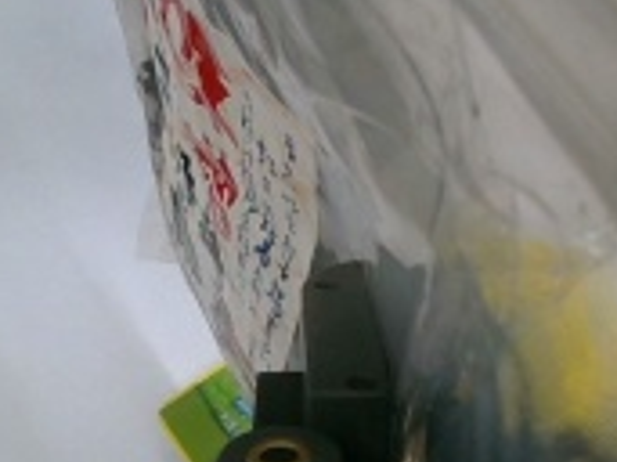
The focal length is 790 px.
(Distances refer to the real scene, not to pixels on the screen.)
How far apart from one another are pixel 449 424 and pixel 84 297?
35.9 cm

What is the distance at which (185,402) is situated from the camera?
14.05 inches

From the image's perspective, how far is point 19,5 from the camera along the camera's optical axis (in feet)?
1.71

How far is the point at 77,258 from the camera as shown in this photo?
0.42 meters

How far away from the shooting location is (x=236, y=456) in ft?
0.23

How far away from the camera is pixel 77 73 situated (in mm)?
488

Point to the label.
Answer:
[218, 178]

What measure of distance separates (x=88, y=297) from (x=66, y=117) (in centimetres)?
12.2

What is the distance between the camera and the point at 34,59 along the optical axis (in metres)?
0.50

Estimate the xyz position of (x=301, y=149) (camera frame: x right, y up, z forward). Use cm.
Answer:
(-0.1, 1.2, 11.5)

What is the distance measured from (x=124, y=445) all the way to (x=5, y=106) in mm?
231

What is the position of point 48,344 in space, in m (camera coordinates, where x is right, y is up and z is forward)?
(-0.134, -0.059, 0.401)

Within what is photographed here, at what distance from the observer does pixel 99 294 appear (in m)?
0.41

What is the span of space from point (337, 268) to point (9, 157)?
1.315 feet

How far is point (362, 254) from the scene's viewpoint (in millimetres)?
100
